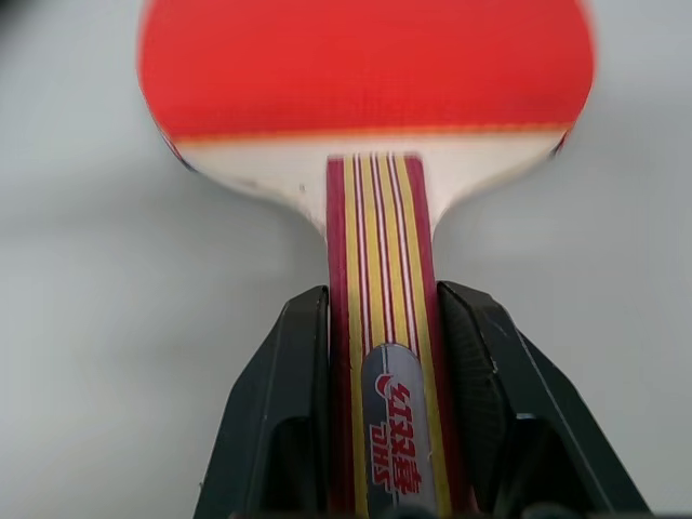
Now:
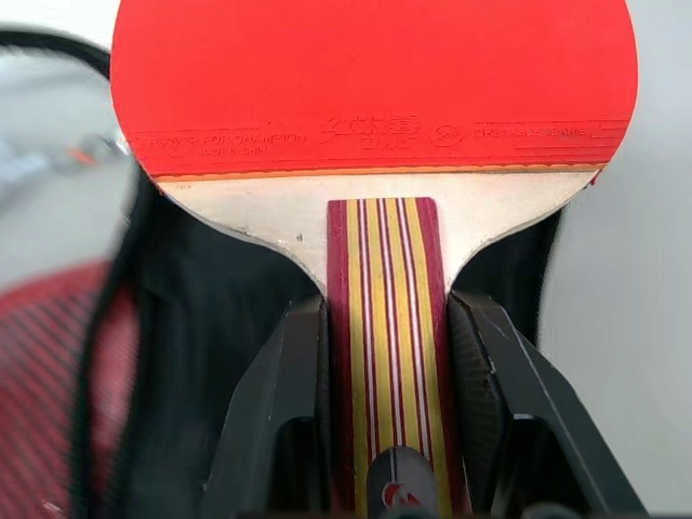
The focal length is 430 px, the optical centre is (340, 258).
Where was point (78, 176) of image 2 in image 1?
out of view
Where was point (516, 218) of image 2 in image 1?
moved
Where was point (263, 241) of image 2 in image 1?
moved
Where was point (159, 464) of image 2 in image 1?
out of view
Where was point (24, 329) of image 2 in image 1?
out of view
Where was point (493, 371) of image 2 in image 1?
on the gripper
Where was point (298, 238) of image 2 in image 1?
moved
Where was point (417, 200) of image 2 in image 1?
moved
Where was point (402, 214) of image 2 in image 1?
moved
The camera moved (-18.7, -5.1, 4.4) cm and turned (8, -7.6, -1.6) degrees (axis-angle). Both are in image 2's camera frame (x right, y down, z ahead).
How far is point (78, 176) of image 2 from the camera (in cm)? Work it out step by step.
In image 1: out of view, so can't triangulate
Depth ≈ 19.2 cm
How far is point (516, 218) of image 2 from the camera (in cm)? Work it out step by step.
In image 1: it moved, so can't triangulate
Depth ≈ 10.0 cm
